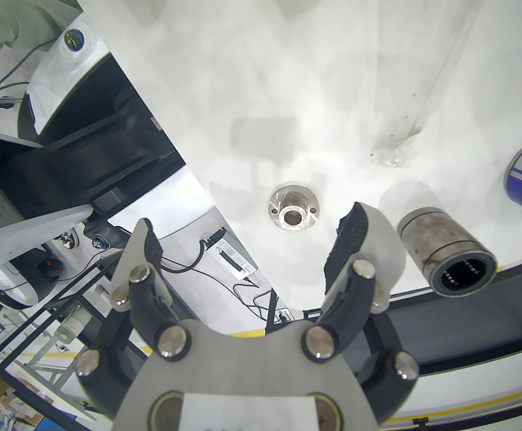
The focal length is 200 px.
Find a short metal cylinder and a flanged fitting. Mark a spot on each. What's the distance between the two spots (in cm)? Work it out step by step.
Short metal cylinder: pixel (447, 255), depth ~ 13.9 cm
Flanged fitting: pixel (293, 207), depth ~ 20.2 cm
Offset in the image plane ~ 11.5 cm
Depth offset = 20.2 - 13.9 = 6.3 cm
Straight-line distance = sqrt(offset in the image plane**2 + depth offset**2) = sqrt(11.5**2 + 6.3**2) = 13.1 cm
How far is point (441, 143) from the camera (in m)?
0.161
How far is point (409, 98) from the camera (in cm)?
15.3
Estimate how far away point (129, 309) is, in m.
0.079
